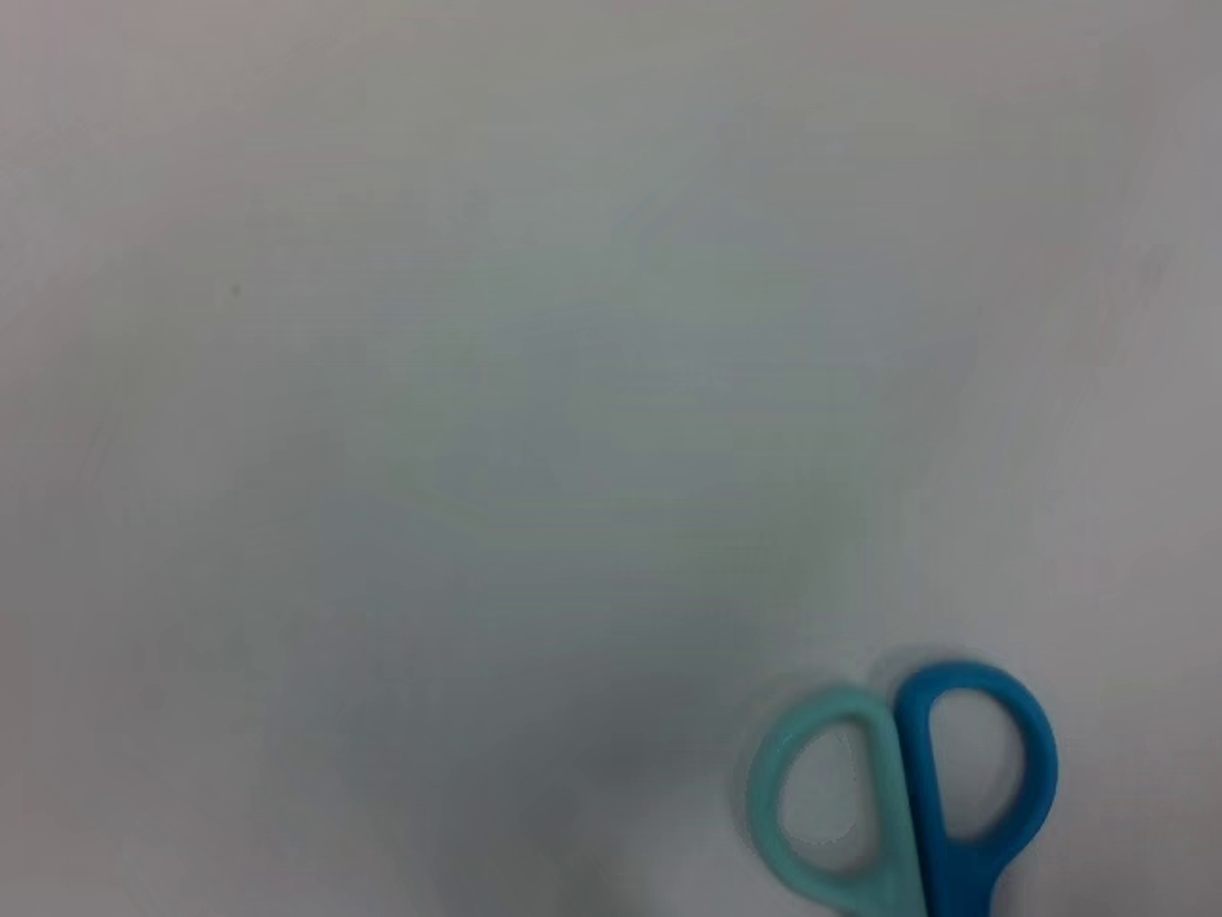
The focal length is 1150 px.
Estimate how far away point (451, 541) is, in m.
0.18
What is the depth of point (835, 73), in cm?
18.8
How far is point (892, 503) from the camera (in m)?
0.19
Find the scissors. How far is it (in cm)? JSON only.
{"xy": [923, 874], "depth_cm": 18.7}
